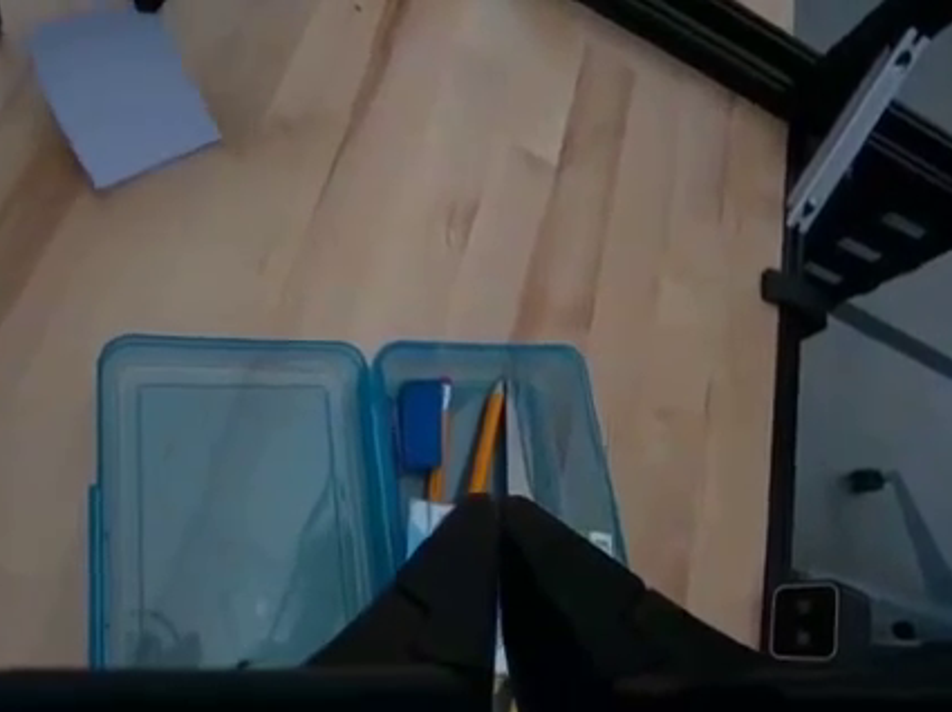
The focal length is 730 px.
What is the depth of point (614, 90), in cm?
54.0
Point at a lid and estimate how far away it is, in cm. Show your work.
Position in the image: (236, 513)
Endpoints: (92, 501), (379, 501)
Size in pixels = 379 − 92 = 287 px
True size ≈ 13.3 cm
Distance = focal length × true size / size in pixels = 730 × 13.3 / 287 = 33.8 cm
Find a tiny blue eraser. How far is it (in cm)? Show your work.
Position in the image: (420, 395)
Endpoints: (420, 381), (420, 471)
Size in pixels = 471 − 381 = 90 px
True size ≈ 4.8 cm
Distance = focal length × true size / size in pixels = 730 × 4.8 / 90 = 38.9 cm
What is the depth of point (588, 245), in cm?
48.1
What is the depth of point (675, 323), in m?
0.489
